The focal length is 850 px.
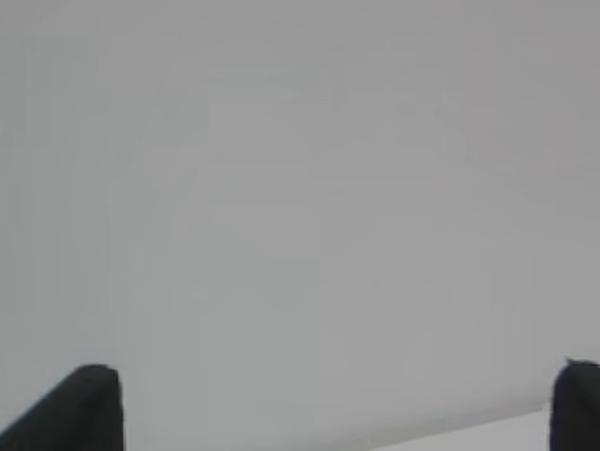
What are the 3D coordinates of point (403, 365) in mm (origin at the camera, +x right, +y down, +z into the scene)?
(80, 108, 663)

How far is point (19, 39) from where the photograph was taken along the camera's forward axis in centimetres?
46.2

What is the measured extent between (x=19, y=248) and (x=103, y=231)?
4.9 cm

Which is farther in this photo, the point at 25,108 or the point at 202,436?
the point at 202,436

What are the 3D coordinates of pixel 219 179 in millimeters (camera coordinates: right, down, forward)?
(-51, -29, 538)

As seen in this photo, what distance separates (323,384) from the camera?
0.646m

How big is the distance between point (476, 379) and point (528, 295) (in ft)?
0.270

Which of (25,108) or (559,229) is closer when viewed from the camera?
(25,108)

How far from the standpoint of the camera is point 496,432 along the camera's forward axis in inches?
26.82

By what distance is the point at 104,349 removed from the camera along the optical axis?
1.875 feet

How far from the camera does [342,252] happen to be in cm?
59.4

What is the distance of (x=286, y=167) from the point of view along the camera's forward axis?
1.797ft

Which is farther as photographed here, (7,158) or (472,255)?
(472,255)

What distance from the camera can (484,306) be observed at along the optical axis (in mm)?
658

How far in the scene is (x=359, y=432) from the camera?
2.221 ft

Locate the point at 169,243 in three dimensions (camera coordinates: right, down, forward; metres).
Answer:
(-0.084, 0.012, 0.549)

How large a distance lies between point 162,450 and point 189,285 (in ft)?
0.456

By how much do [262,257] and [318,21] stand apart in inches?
6.43

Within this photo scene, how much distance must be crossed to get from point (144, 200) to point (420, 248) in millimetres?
204

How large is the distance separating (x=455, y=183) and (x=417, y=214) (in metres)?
0.034

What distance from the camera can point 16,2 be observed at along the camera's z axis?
1.483 feet
